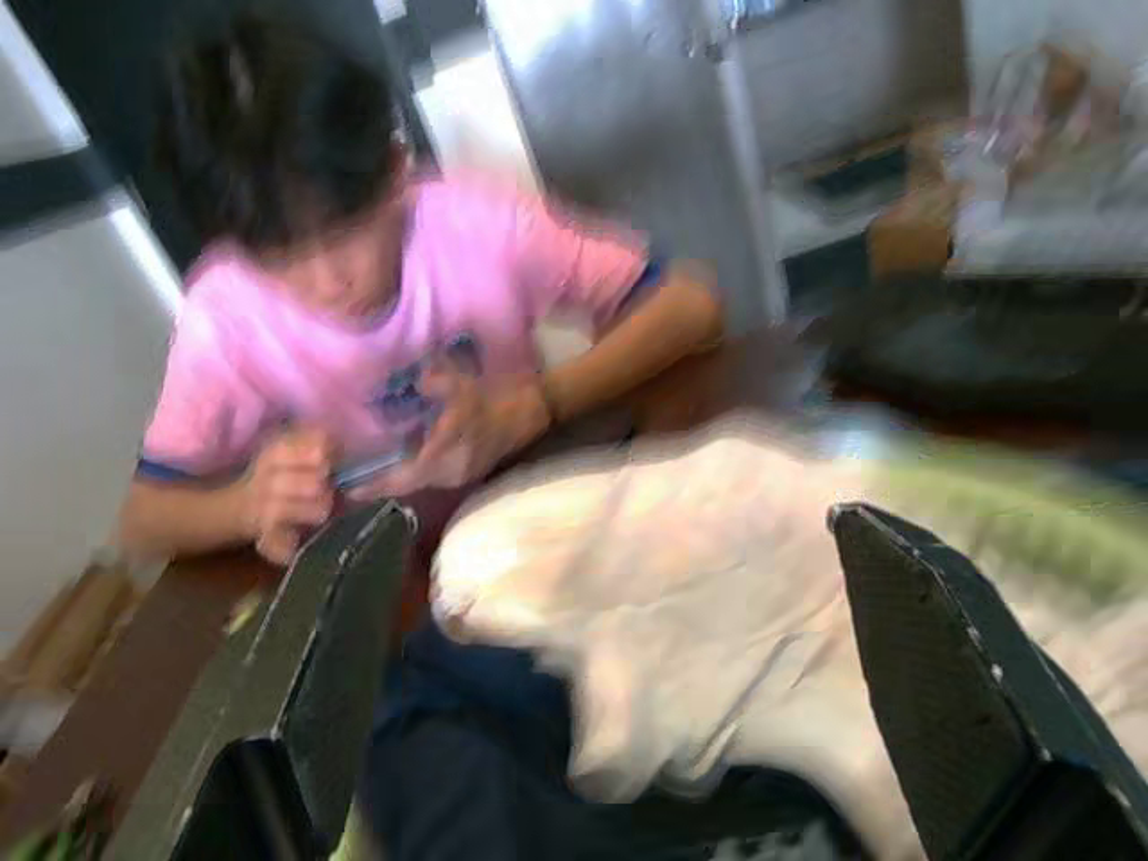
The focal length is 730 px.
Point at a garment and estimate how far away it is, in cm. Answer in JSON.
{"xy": [495, 260], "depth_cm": 73.4}
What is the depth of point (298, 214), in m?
0.541
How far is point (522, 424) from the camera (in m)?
0.628
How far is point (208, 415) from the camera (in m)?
0.713
